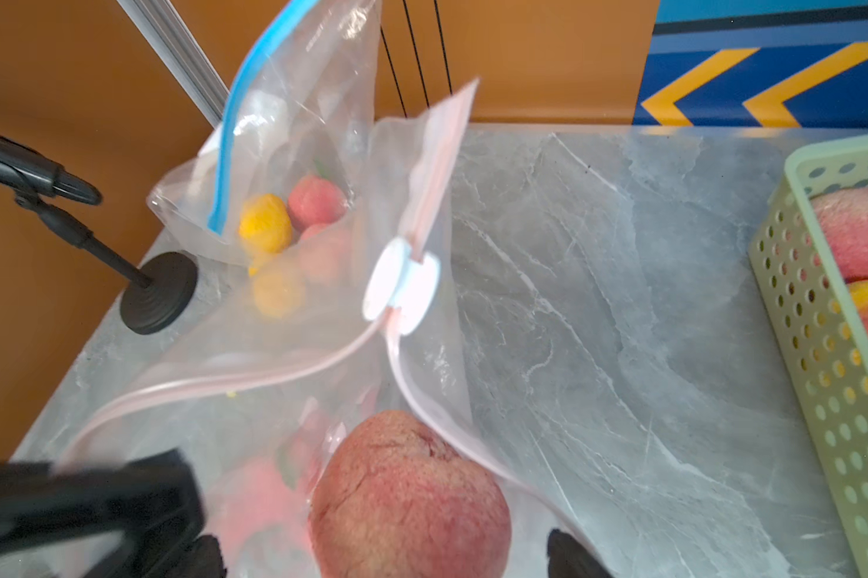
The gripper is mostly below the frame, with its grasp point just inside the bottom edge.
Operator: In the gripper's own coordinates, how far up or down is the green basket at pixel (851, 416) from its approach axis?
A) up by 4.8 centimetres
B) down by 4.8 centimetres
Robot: B) down by 4.8 centimetres
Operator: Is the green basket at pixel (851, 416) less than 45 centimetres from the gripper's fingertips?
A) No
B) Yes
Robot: B) Yes
